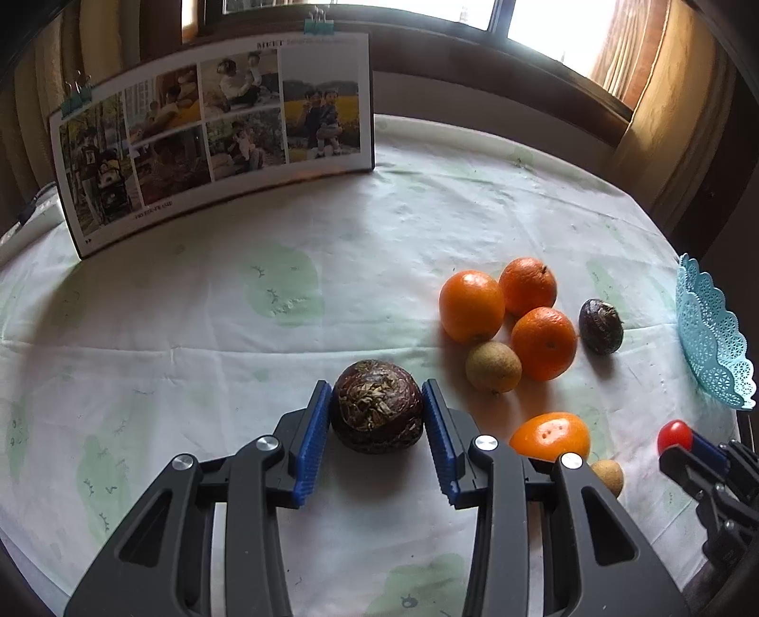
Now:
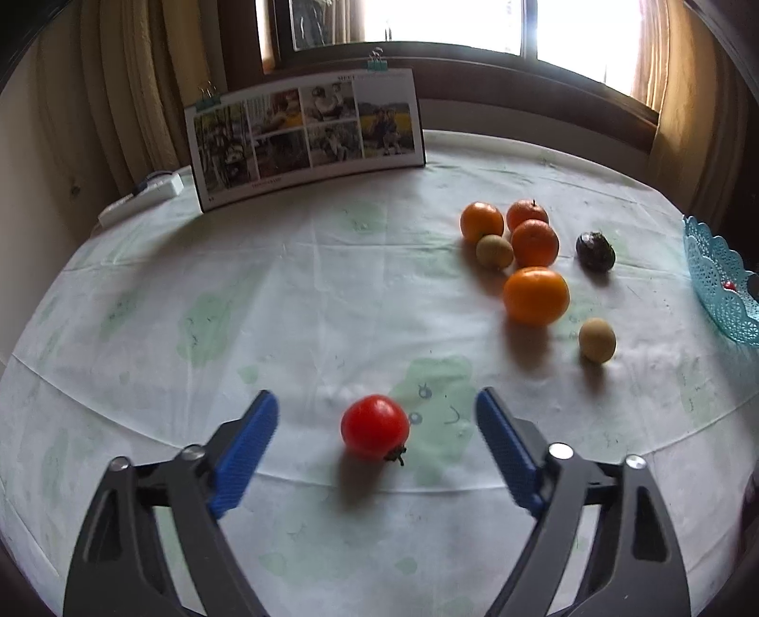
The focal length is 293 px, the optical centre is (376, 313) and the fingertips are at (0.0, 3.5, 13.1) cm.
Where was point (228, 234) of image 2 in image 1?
[104, 310]
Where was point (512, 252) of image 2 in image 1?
[519, 372]
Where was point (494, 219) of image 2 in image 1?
[491, 308]
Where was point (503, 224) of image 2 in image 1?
[500, 311]
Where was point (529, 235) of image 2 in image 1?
[544, 342]
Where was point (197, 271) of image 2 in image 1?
[72, 388]
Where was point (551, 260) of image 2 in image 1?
[564, 370]
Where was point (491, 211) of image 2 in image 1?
[485, 291]
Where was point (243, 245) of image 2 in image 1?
[120, 340]
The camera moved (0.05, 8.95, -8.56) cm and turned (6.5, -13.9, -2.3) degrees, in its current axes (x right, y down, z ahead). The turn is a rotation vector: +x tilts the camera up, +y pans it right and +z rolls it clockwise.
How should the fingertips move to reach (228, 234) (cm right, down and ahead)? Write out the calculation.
Match in image 1: (104, 310)
Lens distortion: too large to triangulate
Depth by eye ≈ 25.9 cm
Right of the camera ≈ -14.8 cm
Down from the camera ≈ -8.0 cm
Offset = (right, down, depth) - fingertips = (-14.8, -8.0, 25.9) - (0.0, 3.5, 13.1) = (-14.8, -11.5, 12.8) cm
Would the fingertips close on that exact spot? no
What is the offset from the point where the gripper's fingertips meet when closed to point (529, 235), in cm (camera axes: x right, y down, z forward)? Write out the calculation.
Match in image 1: (544, 342)
Lens distortion: too large to triangulate
Depth by eye ≈ 18.9 cm
Right of the camera ≈ 11.2 cm
Down from the camera ≈ -5.8 cm
Offset = (right, down, depth) - fingertips = (11.2, -5.8, 18.9) - (0.0, 3.5, 13.1) = (11.2, -9.3, 5.8) cm
Would the fingertips close on that exact spot? no
